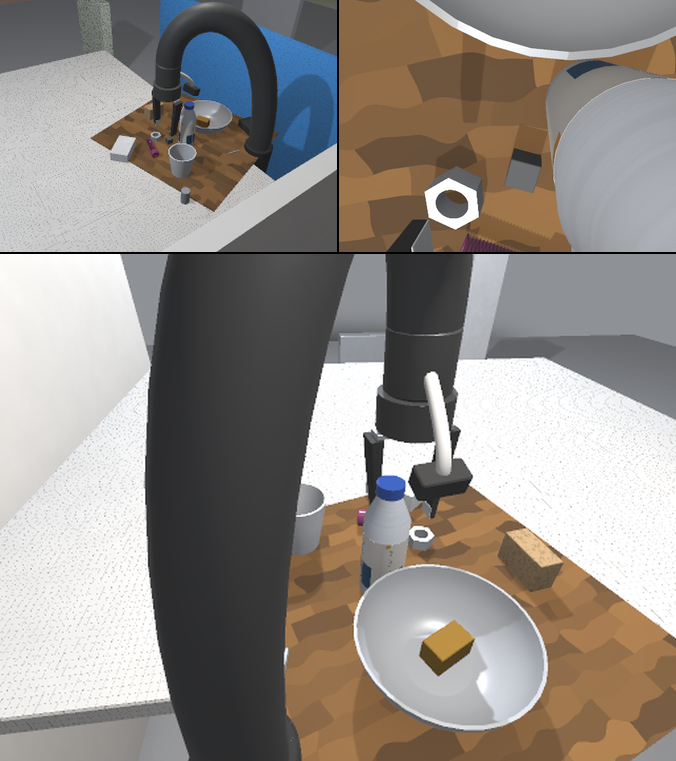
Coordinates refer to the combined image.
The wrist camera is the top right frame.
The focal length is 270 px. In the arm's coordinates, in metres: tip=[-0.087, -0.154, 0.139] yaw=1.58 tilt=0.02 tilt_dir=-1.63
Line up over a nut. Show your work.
Nut: pixel (450, 208)
Going straight down, the gripper lands at: (512, 181)
Gap right in the picture ~ -0.041 m
Gap up in the picture ~ -0.018 m
Picture right, in the arm's axes = (cos(yaw), sin(yaw)) = (cos(1.58), sin(1.58)) = (-0.009, 1.000)
Picture up, in the arm's axes = (-sin(yaw), cos(yaw)) = (-1.000, -0.009)
Move = gap right * picture right + gap up * picture up = -0.041 * (-0.009, 1.000) + (-0.018) * (-1.000, -0.009) = (0.018, -0.041) m
Goal = tip + move = (-0.087, -0.154) + (0.018, -0.041) = (-0.069, -0.195) m
Length of the move = sqrt(0.018**2 + (-0.041)**2) = 0.045 m
Lined up before moving (within 0.02 m)? 0.045 >= 0.02, so no
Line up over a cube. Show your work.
Cube: pixel (524, 170)
Going straight down, the gripper lands at: (512, 181)
Gap right in the picture ~ 0.009 m
Gap up in the picture ~ 0.016 m
Picture right, in the arm's axes = (cos(yaw), sin(yaw)) = (cos(1.58), sin(1.58)) = (-0.009, 1.000)
Picture up, in the arm's axes = (-sin(yaw), cos(yaw)) = (-1.000, -0.009)
Move = gap right * picture right + gap up * picture up = 0.009 * (-0.009, 1.000) + 0.016 * (-1.000, -0.009) = (-0.016, 0.009) m
Goal = tip + move = (-0.087, -0.154) + (-0.016, 0.009) = (-0.103, -0.145) m
Length of the move = sqrt((-0.016)**2 + 0.009**2) = 0.018 m
Lined up before moving (within 0.02 m)? 0.018 < 0.02, so yes
